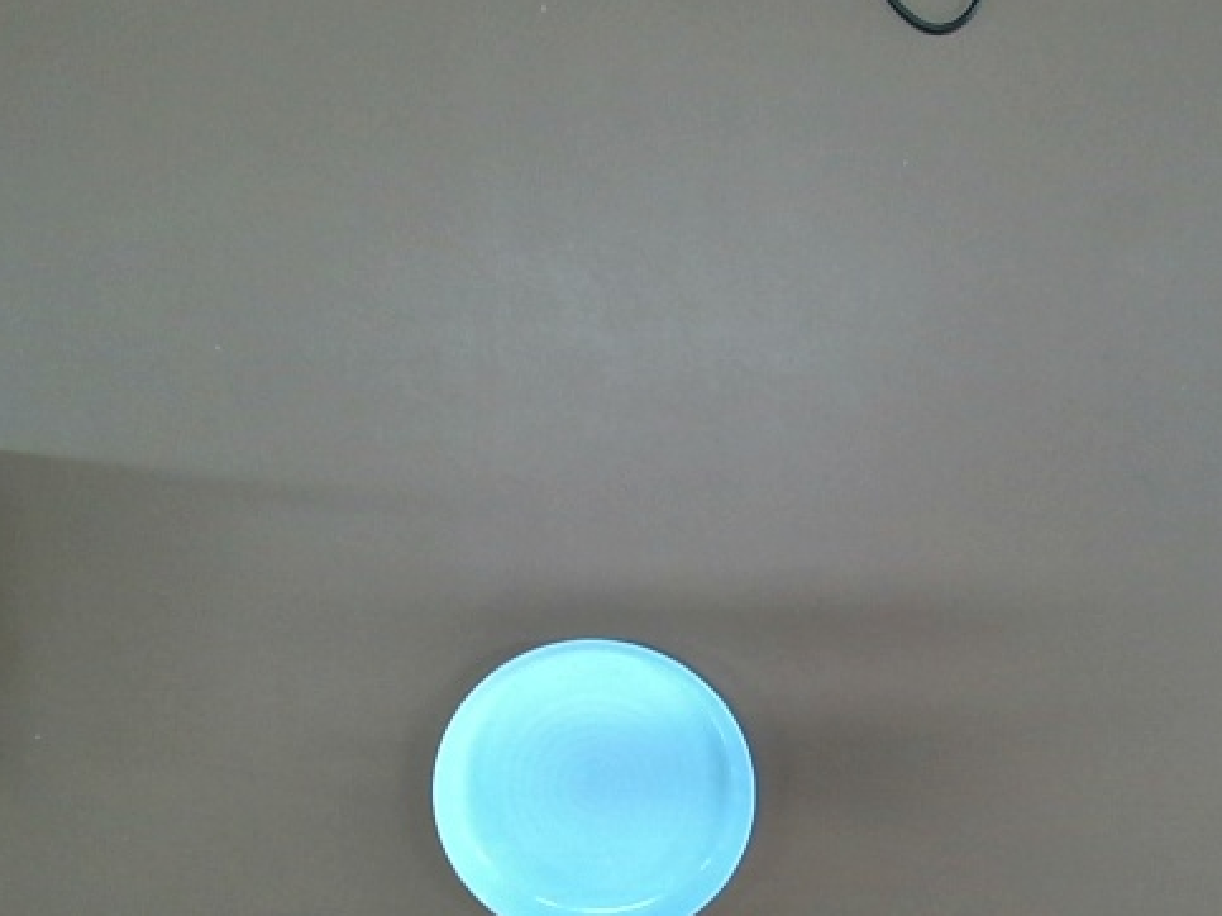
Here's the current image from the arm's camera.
Operator: Before I do anything, I need to know how wide the plate is.
a. 13 centimeters
b. 7 centimeters
c. 19 centimeters
d. 9 centimeters
Robot: c
Operator: What distance is the plate from the camera at?
a. 58 centimeters
b. 36 centimeters
Robot: a
